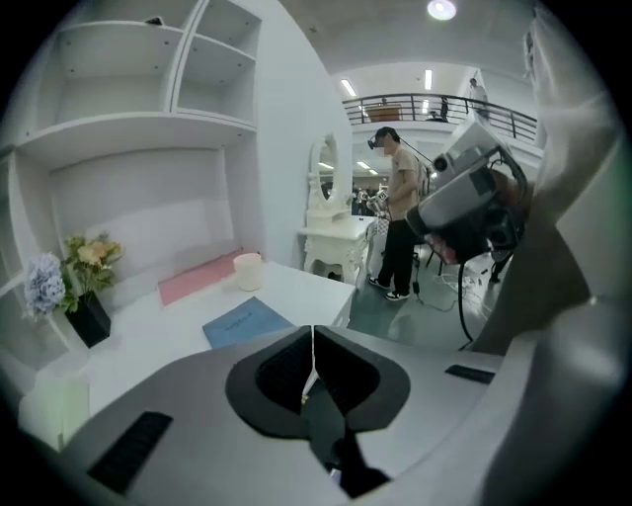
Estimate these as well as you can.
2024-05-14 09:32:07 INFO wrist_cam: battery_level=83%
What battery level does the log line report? 83%
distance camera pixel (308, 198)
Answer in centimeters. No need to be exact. 117
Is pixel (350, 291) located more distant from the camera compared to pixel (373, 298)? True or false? false
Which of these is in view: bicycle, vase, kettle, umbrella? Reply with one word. Vase
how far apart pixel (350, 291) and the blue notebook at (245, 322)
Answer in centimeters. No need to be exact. 29
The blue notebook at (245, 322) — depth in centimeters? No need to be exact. 29
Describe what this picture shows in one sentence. A gripper's view of a white desk with shelves, flowers, a cup and flat coloured items on it, with a person in a cap standing near a white vanity in the background.
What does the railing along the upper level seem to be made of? Dark metal
